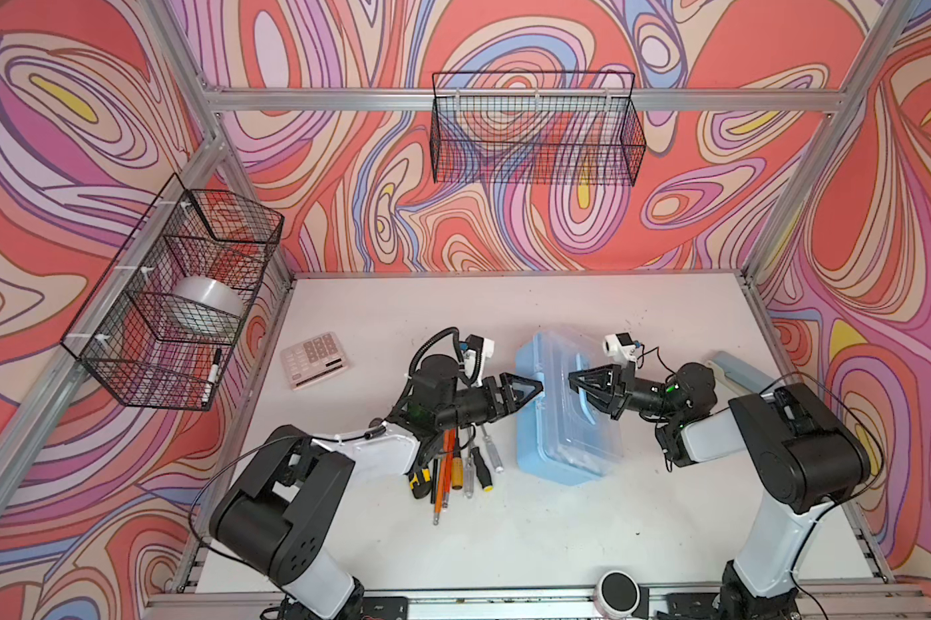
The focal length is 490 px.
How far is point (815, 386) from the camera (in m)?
1.032
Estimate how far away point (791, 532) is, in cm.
55.8
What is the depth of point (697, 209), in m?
1.147
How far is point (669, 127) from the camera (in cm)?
100.3
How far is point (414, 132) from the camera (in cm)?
99.4
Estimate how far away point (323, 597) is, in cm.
59.7
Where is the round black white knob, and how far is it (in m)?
(617, 594), 0.728 m
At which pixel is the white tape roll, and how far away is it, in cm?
(210, 310), 71.3 cm
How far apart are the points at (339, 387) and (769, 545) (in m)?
0.787
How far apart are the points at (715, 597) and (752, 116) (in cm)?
88.6
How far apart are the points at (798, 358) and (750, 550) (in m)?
0.616
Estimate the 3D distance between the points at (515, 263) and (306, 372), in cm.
57.3
